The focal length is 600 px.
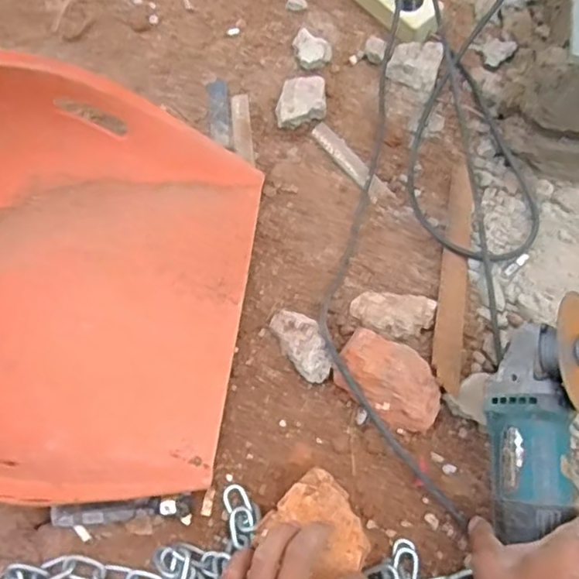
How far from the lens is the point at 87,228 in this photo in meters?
0.705

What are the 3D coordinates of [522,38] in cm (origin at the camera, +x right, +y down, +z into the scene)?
(30.6, -32.9, 79.2)

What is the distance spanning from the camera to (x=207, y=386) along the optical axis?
0.612 m

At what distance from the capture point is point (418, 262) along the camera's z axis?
2.315 ft

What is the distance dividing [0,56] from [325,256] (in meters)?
0.411

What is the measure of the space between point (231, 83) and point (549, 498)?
0.627 metres

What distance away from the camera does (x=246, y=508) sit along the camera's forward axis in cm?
56.4

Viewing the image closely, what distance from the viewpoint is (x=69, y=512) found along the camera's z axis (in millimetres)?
550

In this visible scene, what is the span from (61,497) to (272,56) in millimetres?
615

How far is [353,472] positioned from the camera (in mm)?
579

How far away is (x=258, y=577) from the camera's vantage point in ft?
1.416

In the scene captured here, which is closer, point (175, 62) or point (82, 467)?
point (82, 467)

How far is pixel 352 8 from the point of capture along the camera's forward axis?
857mm

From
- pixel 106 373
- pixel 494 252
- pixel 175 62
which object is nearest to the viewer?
pixel 106 373

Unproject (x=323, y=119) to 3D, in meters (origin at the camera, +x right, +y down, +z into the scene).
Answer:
(0.044, -0.222, 0.789)

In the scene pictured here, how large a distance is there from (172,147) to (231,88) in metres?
0.139

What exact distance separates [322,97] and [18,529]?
588 mm

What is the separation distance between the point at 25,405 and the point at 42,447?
0.054 m

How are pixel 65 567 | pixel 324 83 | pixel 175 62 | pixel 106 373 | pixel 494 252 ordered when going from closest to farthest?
pixel 65 567
pixel 106 373
pixel 494 252
pixel 324 83
pixel 175 62

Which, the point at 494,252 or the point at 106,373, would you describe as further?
the point at 494,252

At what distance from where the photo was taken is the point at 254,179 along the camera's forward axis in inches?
28.94

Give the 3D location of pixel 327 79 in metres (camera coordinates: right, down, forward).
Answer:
(0.051, -0.278, 0.800)

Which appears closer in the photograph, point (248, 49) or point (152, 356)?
point (152, 356)
